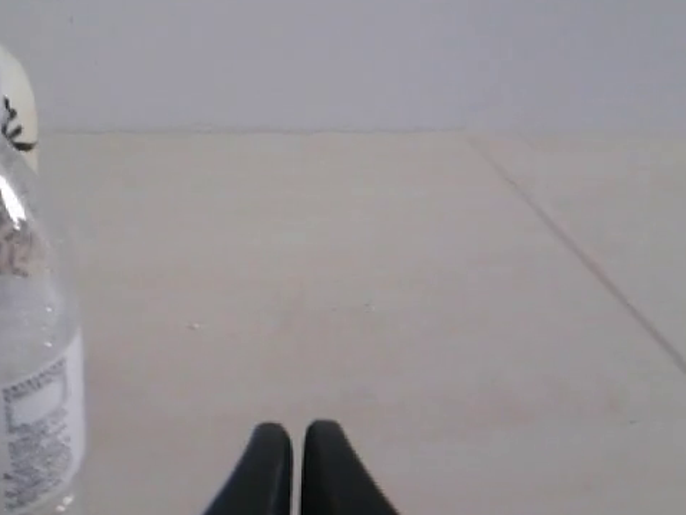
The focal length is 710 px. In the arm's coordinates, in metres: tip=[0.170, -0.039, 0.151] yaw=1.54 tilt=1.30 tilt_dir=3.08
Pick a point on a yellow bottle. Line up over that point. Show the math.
Yellow bottle: at (17, 89)
Where the gripper would land: below the image
Error right in the image ~ -0.106 m
Error up in the image ~ 0.185 m
Image right, in the arm's axes = (cos(yaw), sin(yaw)) = (cos(1.54), sin(1.54)) = (0.031, 1.000)
Image up, in the arm's axes = (-sin(yaw), cos(yaw)) = (-1.000, 0.031)
Move = error right * image right + error up * image up = -0.106 * (0.031, 1.000) + 0.185 * (-1.000, 0.031) = (-0.188, -0.100) m
Goal = tip + move = (0.170, -0.039) + (-0.188, -0.100) = (-0.018, -0.139) m
Length of the move = sqrt((-0.188)**2 + (-0.100)**2) = 0.213 m
Already lined up (within 0.02 m)? 0.213 >= 0.02, so no
